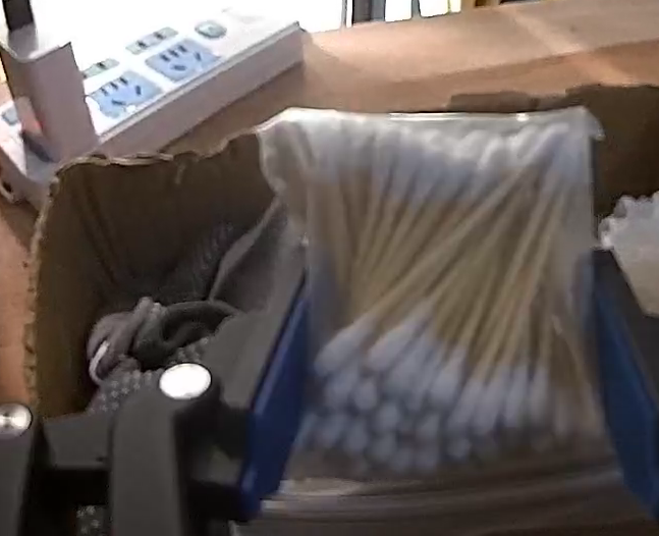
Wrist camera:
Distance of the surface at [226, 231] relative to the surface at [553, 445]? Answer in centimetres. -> Approx. 15.9 centimetres
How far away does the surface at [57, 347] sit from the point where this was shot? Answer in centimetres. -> Approx. 17.7 centimetres
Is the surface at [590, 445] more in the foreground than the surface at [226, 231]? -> Yes
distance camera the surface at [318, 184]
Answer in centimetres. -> Approx. 11.7 centimetres
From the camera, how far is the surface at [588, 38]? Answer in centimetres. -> Approx. 38.2 centimetres
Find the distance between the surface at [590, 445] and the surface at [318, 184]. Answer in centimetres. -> Approx. 6.9 centimetres
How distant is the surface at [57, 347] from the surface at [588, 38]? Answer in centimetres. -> Approx. 37.8 centimetres
